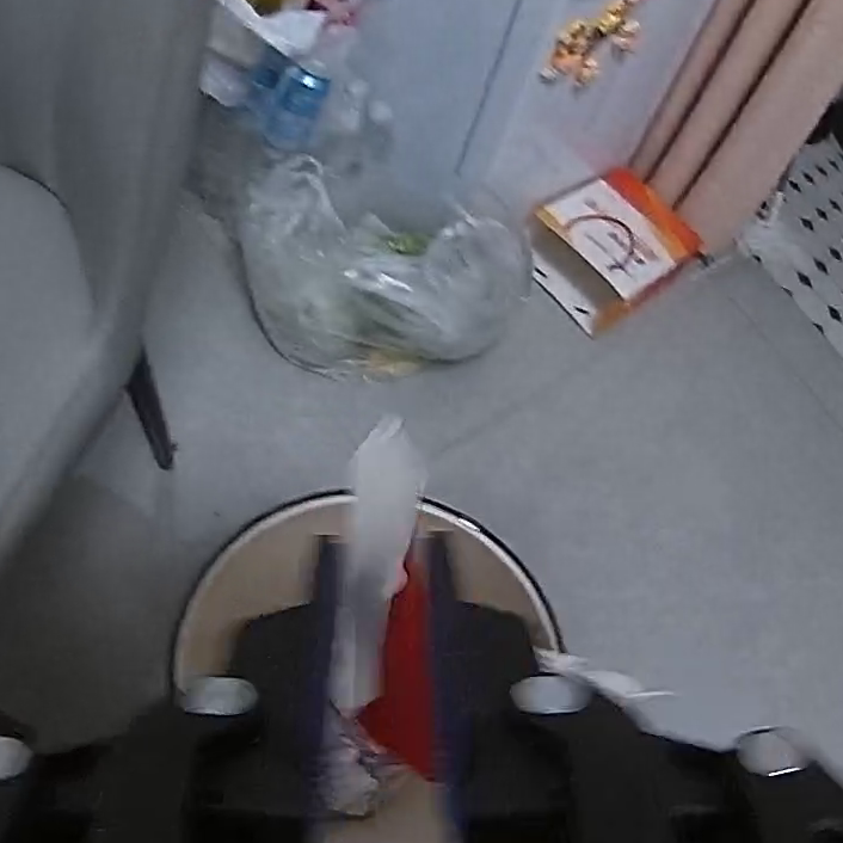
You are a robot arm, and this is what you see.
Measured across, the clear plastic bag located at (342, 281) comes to 24.8 cm.
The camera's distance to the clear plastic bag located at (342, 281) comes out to 88.7 cm.
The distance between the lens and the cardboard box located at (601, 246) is 111.1 cm.
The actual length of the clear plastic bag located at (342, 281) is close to 34.9 cm.
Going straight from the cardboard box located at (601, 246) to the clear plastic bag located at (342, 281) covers 46.4 cm.
